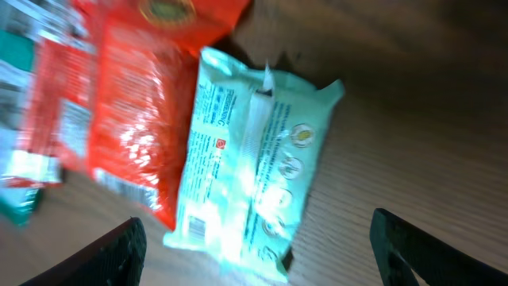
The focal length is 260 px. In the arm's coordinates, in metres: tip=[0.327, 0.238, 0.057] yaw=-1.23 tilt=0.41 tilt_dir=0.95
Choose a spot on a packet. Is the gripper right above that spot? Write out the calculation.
Packet: pixel (242, 198)
Spot straight below the gripper: (272, 198)
Gap right in the image: about -0.017 m
Gap up in the image: about 0.000 m
Image right, in the arm's axes = (cos(yaw), sin(yaw)) = (cos(-1.23), sin(-1.23)) = (0.334, -0.942)
Image up, in the arm's axes = (-sin(yaw), cos(yaw)) = (0.942, 0.334)
Move = gap right * image right + gap up * image up = -0.017 * (0.334, -0.942) + 0.000 * (0.942, 0.334) = (-0.006, 0.016) m
New position = tip + move = (0.327, 0.238) + (-0.006, 0.016) = (0.321, 0.254) m
Length of the move = sqrt((-0.006)^2 + 0.016^2) = 0.017 m
Lined up (within 0.02 m)? 0.017 < 0.02, so yes
